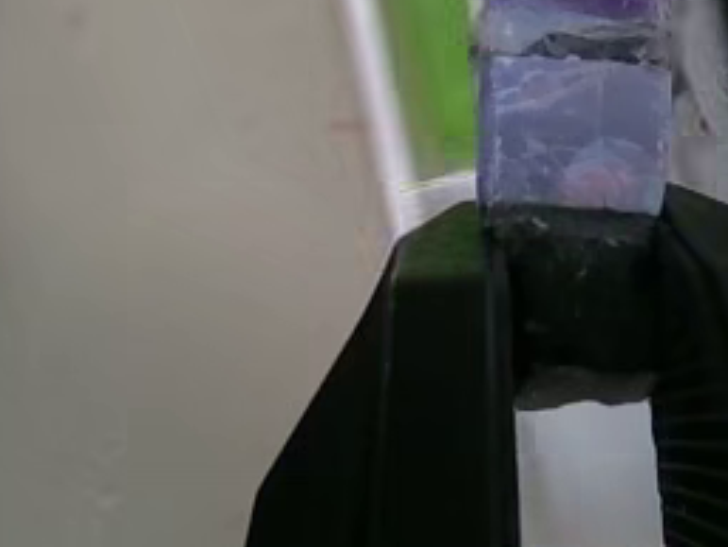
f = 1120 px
What is the distance between the camera and the small purple block at pixel (573,63), in centimetres? No need to be exact.
About 9 centimeters
Tell me: point (97,389) or point (695,259), which is nearer the camera?
Point (695,259)
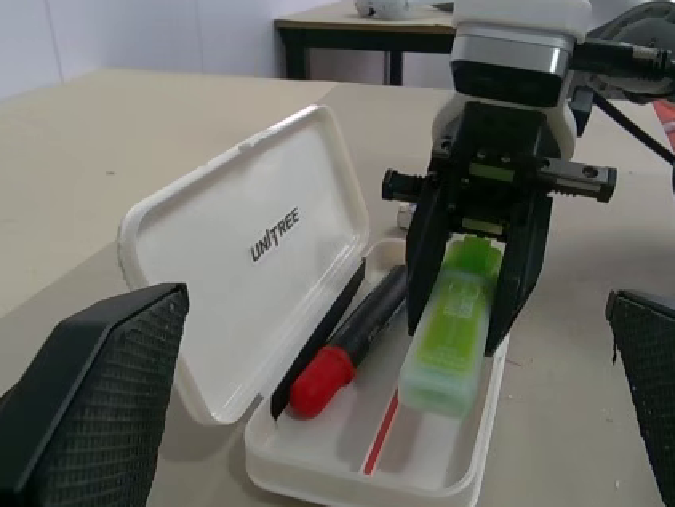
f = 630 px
What is the distance between the camera and the red marker at pixel (339,355), in centimetres? No need to be exact.
About 27 centimeters
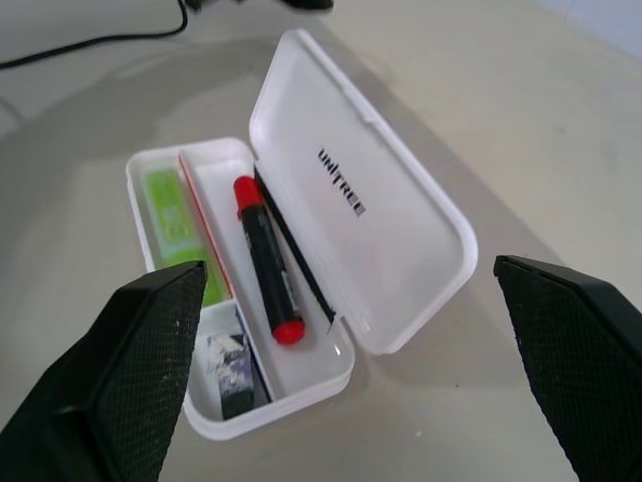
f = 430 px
What is the distance between the camera and point (553,320), in centimetres? No need to be exact.
About 8 centimeters
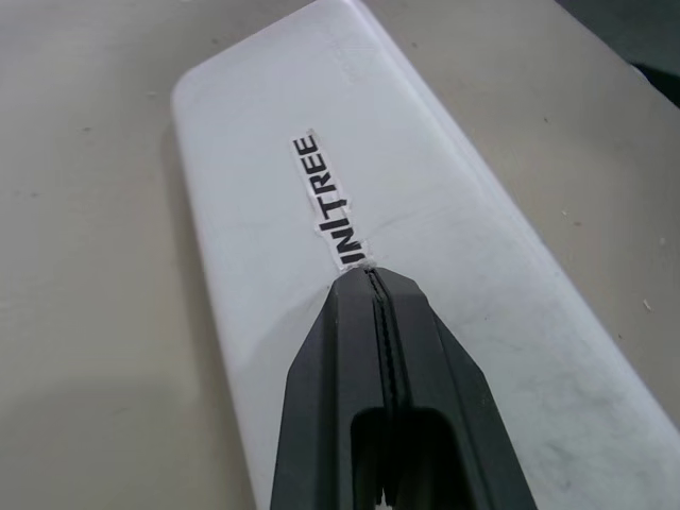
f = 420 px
What is the distance between the camera and the dark logo at pixel (330,203), in centimetres? No need to be exact.
About 12 centimeters
